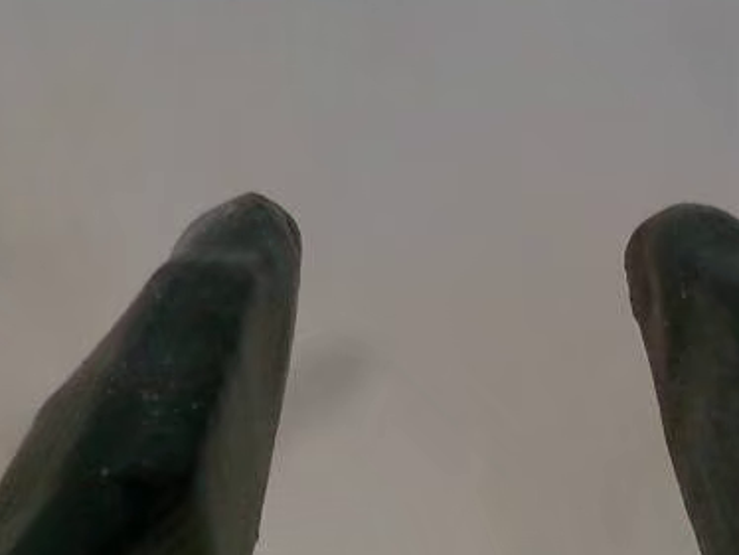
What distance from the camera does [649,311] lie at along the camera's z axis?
0.092 metres

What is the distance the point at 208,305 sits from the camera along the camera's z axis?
0.070 m

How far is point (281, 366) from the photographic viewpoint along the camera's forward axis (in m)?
0.087

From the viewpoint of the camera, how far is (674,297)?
0.271 ft

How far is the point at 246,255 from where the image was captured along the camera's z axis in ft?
0.253

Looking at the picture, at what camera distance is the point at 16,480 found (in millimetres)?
62

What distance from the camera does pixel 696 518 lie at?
85 millimetres

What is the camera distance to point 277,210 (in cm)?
9.7

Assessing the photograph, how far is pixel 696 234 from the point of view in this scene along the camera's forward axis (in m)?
0.087
